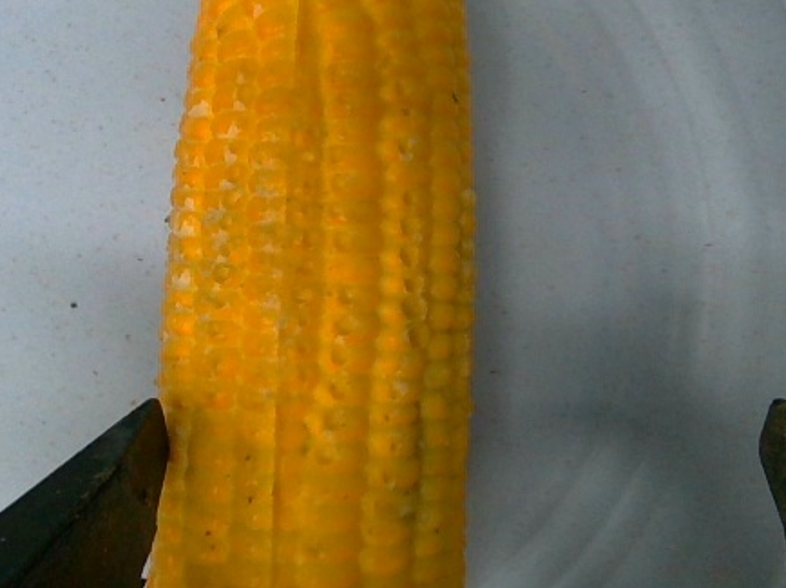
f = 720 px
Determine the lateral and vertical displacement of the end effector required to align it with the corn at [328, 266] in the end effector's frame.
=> 0.016 m to the left, 0.020 m up
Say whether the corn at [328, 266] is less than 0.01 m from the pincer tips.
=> no
